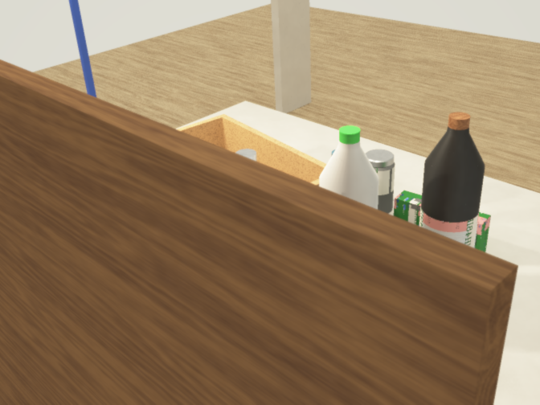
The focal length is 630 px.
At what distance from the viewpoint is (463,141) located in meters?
0.94

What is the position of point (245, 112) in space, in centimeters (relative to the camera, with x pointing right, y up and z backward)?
(-7.1, 26.2, -183.4)

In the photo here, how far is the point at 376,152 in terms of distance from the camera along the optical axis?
1269 mm

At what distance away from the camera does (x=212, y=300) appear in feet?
1.22

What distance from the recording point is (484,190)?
4.501ft

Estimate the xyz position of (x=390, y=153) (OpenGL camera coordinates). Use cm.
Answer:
(23.8, 9.6, -125.9)

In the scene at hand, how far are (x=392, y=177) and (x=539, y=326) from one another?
15.70 inches

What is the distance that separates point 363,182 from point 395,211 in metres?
0.31

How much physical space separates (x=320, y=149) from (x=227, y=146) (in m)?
0.30

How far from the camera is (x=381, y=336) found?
27.7cm

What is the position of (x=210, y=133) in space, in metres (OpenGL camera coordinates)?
(-0.128, 0.147, -1.353)

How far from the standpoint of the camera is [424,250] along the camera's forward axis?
0.815 ft

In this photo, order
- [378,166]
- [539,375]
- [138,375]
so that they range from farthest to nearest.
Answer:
[378,166] → [539,375] → [138,375]

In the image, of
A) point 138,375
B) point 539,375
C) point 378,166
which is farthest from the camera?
point 378,166

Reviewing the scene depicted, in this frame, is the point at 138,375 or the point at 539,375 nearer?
the point at 138,375

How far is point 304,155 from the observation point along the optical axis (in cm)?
117.2

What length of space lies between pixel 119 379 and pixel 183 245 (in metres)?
0.23

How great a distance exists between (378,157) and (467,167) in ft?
1.06

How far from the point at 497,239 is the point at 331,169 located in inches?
17.87

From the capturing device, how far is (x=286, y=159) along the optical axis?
1.21m

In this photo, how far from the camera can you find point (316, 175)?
1.15 metres

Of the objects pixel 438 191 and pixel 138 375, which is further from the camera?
pixel 438 191
